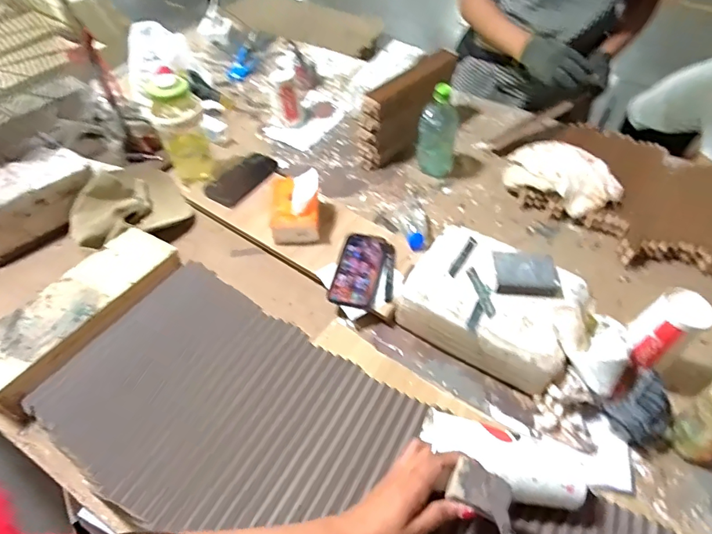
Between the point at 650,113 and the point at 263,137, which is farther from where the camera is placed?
the point at 650,113

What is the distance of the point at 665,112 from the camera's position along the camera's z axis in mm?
1741

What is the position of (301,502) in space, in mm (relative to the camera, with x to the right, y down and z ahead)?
(-62, 267, 507)

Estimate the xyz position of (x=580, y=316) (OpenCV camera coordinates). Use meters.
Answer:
(0.315, 0.069, 0.629)

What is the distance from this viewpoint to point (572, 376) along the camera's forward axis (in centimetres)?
67.7

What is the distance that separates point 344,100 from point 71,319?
0.885m

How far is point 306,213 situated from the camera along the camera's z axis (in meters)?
0.860

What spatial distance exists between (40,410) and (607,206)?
3.364 ft

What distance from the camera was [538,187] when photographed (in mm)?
955

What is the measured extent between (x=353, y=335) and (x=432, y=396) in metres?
0.170

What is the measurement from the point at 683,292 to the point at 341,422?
0.511 m

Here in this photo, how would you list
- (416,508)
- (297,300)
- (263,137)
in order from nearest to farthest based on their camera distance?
(416,508) → (297,300) → (263,137)

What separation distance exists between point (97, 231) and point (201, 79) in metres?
0.565

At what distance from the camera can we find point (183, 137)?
3.224ft

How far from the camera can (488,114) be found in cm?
126.4

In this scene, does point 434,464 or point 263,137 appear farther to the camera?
point 263,137

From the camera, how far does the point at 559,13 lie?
1.110 meters

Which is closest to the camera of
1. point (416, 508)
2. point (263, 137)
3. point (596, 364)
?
point (416, 508)

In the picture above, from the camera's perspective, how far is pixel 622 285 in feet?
2.863

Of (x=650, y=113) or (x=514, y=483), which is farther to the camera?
(x=650, y=113)

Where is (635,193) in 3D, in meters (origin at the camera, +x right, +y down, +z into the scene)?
(0.611, -0.161, 0.983)

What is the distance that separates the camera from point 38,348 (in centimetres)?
67.2

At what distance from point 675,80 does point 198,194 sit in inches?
74.06
